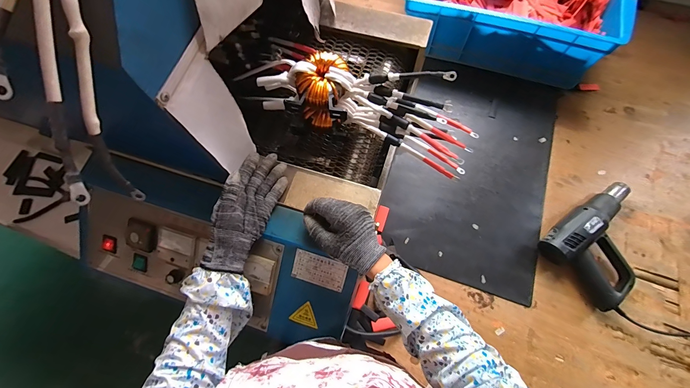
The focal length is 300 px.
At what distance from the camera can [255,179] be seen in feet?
1.536

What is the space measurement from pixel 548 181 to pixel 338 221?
0.592m

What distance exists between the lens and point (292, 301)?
48.0cm

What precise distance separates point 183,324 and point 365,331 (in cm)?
36.0

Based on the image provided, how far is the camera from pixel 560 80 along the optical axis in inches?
29.26

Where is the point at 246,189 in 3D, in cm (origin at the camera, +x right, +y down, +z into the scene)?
(-15.3, -0.7, 46.0)

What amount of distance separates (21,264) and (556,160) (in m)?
2.120

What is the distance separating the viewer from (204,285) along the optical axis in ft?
1.275

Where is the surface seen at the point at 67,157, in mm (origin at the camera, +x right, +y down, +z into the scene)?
(-207, -27, 222)

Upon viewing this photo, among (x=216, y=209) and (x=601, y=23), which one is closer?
(x=216, y=209)

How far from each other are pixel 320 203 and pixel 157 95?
0.222m

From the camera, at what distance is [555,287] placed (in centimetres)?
63.2

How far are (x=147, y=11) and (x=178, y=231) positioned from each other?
13.18 inches

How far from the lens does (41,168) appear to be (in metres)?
0.752

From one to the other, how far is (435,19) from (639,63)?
0.576 metres

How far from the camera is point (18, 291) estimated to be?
52.40 inches

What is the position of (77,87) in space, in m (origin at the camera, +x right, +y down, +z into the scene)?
(-0.200, -0.080, 0.223)

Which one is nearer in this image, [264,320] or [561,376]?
[264,320]

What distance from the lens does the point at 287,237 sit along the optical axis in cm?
45.8

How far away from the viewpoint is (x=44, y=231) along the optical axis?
704 millimetres

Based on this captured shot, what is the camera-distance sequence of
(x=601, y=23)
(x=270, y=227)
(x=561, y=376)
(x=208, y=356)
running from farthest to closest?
(x=601, y=23) → (x=561, y=376) → (x=270, y=227) → (x=208, y=356)

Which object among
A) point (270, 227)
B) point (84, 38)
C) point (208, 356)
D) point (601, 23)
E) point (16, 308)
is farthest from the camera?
point (16, 308)

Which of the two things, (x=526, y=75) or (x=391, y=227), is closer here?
(x=391, y=227)
